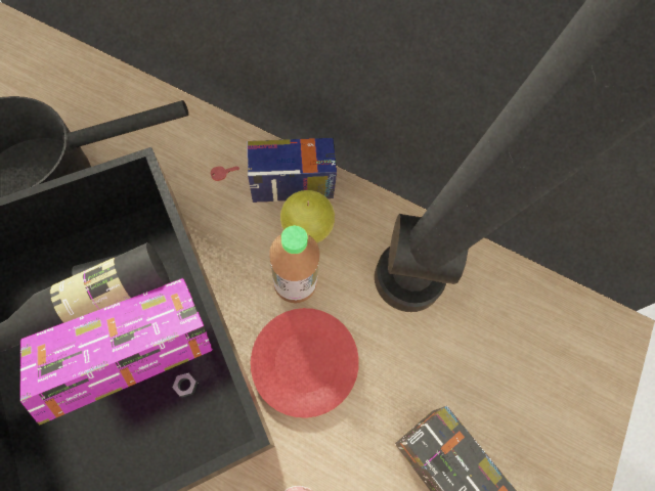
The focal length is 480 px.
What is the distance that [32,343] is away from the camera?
1.689ft

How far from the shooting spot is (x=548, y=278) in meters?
0.721

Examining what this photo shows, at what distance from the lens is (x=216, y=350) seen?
2.130 ft

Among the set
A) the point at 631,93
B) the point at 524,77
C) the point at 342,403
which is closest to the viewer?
the point at 631,93

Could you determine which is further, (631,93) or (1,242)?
(1,242)

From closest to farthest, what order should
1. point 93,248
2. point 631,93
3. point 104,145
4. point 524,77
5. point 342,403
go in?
point 631,93
point 524,77
point 342,403
point 93,248
point 104,145

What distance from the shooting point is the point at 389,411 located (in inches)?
24.90

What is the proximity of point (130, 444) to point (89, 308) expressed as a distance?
18.4cm

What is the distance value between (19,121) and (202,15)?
31.6 cm

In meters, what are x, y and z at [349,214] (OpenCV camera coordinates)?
(0.034, -0.048, 0.746)

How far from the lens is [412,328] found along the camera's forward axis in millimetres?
679

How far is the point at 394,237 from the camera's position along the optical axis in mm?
608

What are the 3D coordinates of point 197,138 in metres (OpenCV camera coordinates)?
(-0.212, -0.174, 0.786)

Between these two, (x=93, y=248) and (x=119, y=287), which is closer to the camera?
(x=119, y=287)

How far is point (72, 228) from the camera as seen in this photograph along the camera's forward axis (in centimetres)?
69.1

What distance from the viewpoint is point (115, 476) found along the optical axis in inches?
22.94

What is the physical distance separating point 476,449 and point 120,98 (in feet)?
2.461

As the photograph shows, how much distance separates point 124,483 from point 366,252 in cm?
43.3

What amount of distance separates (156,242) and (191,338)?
0.801 ft

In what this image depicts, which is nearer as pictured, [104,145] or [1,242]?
[1,242]

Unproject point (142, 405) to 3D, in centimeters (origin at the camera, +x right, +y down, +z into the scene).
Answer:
(-23.5, 20.4, 61.6)

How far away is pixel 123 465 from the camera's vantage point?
588 millimetres

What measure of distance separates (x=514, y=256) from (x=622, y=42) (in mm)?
585
